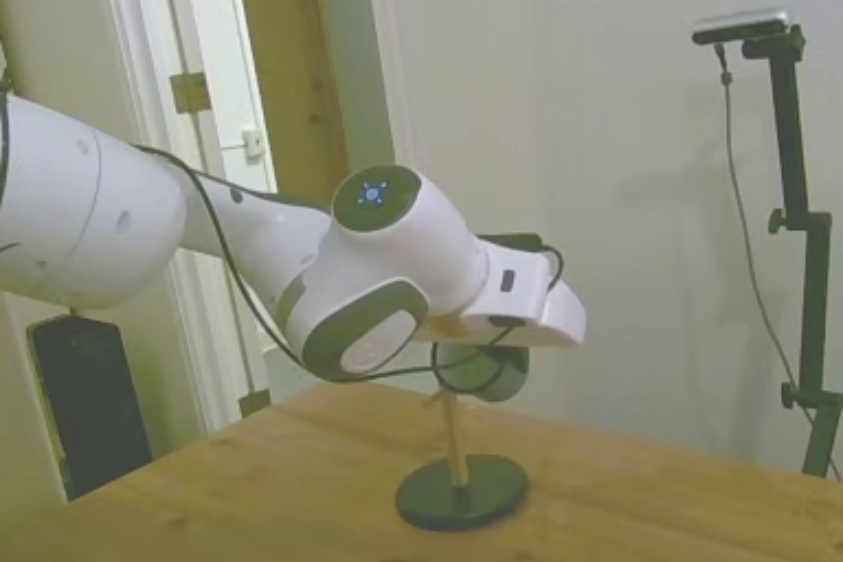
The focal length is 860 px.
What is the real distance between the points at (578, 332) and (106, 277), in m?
0.426
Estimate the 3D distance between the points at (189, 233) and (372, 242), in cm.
14.9
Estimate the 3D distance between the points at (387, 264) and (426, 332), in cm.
20.2
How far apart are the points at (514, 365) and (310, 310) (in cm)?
30.1
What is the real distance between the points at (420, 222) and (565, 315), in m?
0.187
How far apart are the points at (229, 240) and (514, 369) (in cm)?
35.0
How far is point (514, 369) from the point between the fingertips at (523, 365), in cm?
1.8
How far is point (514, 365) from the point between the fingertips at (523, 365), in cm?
2.9
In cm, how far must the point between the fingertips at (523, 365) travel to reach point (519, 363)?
3.6
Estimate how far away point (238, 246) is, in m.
0.725
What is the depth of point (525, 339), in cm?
82.0
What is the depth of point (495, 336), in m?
0.830
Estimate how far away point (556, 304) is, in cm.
76.9
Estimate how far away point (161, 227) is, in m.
0.533
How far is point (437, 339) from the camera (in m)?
0.865
